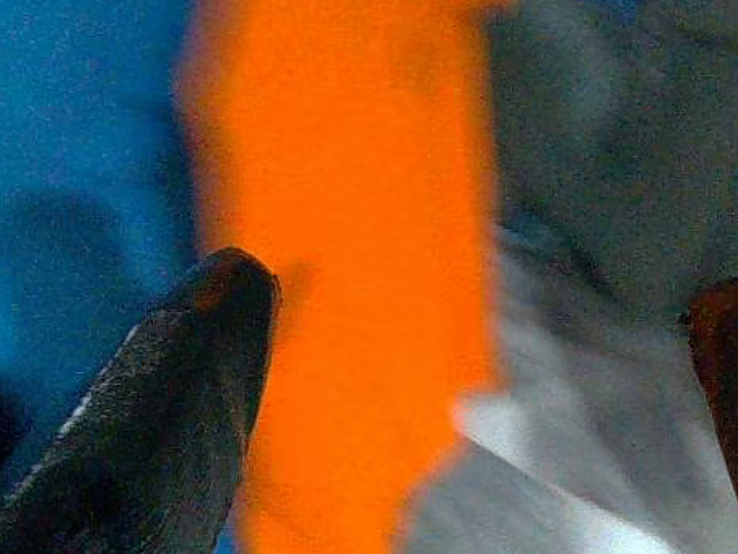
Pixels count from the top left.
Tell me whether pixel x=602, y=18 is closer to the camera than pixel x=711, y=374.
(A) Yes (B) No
(B)
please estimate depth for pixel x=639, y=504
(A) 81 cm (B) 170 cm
(A)
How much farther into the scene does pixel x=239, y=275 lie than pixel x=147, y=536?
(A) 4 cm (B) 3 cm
(B)
